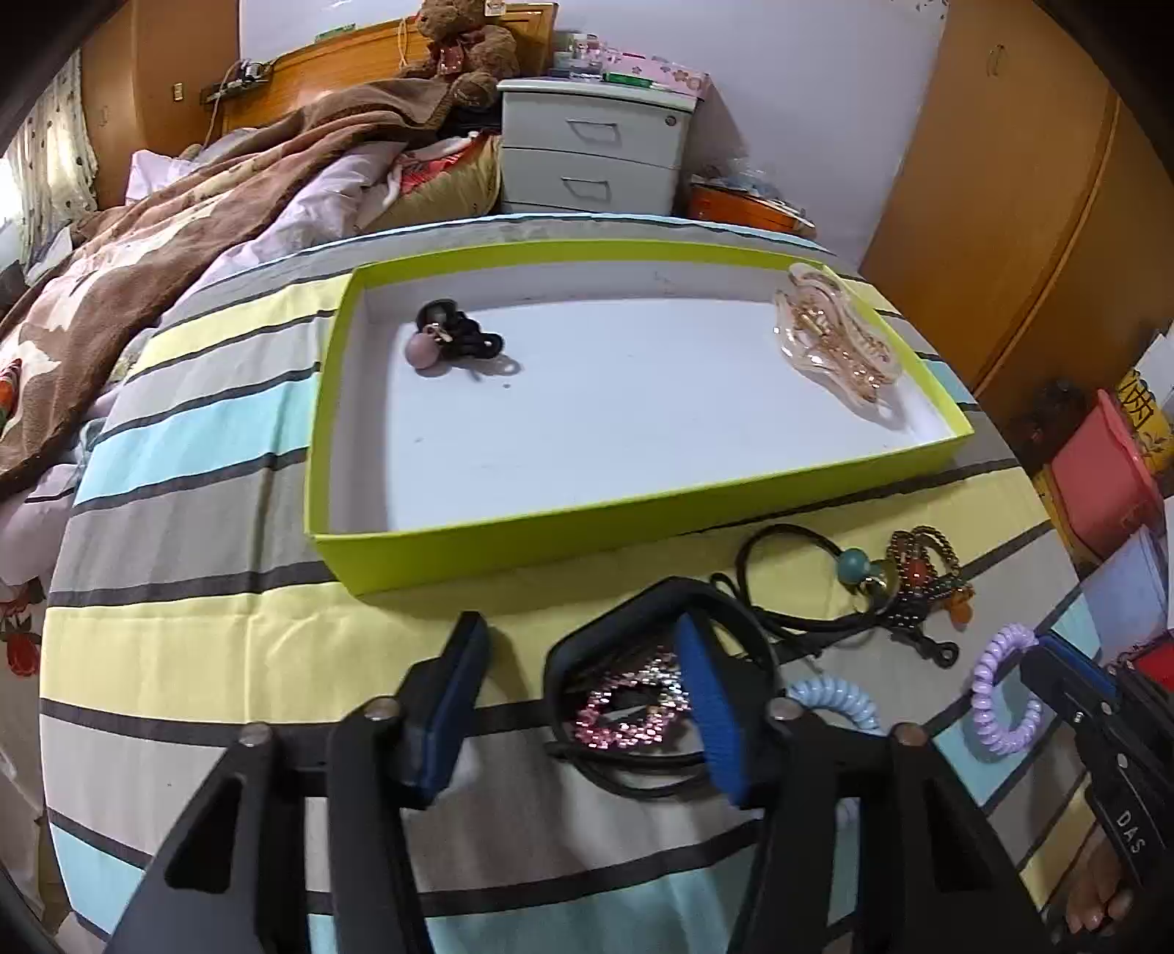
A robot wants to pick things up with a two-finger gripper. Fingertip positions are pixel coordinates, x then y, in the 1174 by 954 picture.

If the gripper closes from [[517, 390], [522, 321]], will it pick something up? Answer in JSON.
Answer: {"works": false, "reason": "slips"}

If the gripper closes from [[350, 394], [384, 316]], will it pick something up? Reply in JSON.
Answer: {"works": false, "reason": "misses"}

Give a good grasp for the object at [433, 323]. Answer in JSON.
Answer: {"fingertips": [[461, 392], [484, 310]]}

